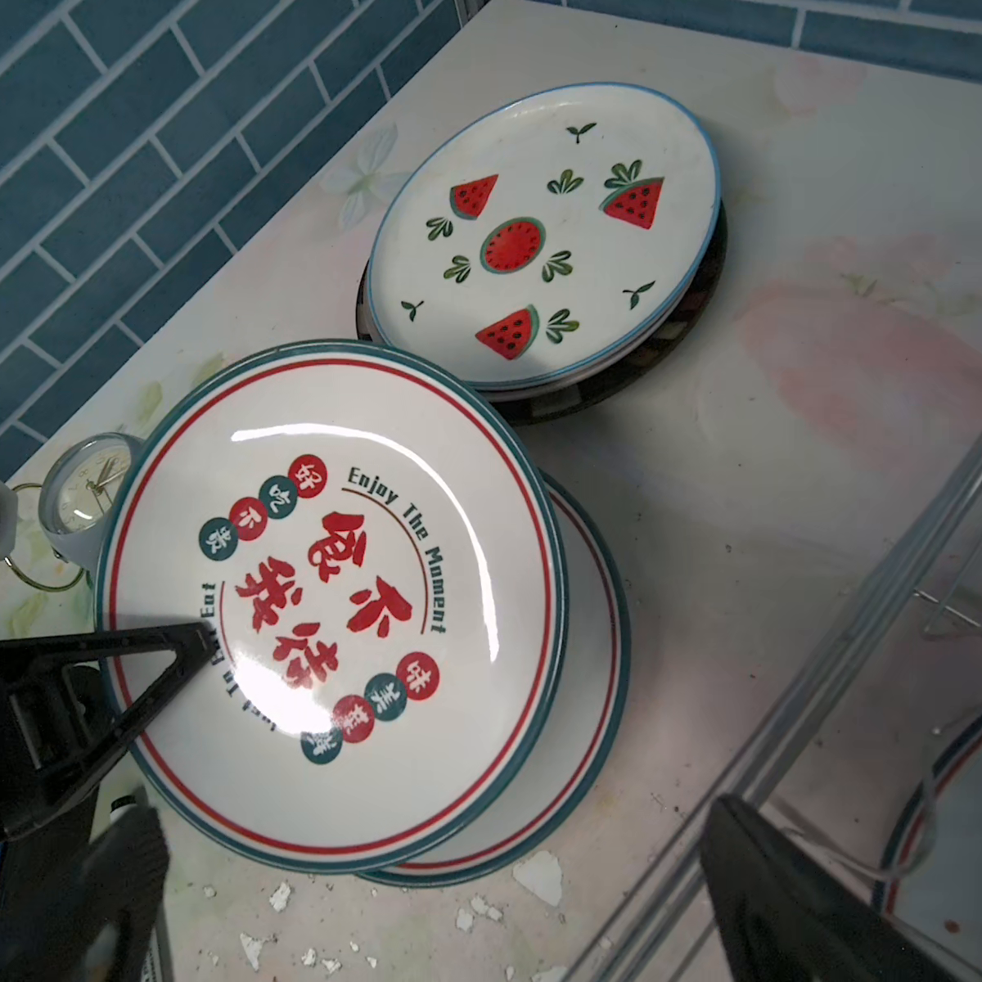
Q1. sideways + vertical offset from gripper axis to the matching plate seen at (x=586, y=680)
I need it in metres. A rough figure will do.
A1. Right by 0.07 m and down by 0.08 m.

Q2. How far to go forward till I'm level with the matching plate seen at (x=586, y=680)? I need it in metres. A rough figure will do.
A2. Approximately 0.12 m.

